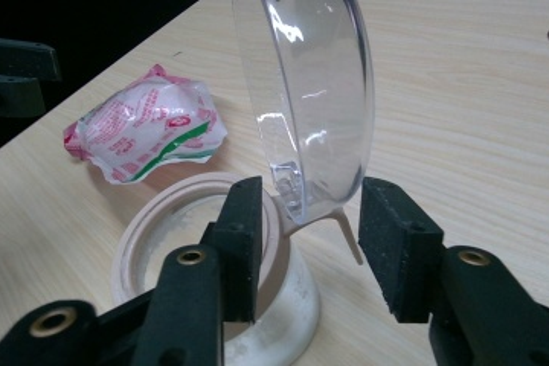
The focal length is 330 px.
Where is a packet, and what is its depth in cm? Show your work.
Pixel: (147, 122)
Edge pixels: (101, 169), (208, 93)
Size in pixels = √((208 − 101)² + (169 − 93)²) = 131 px
True size ≈ 11.2 cm
Distance = focal length × true size / size in pixels = 330 × 11.2 / 131 = 28.2 cm
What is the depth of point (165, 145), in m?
0.263
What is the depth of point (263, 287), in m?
0.111
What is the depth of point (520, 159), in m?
0.228
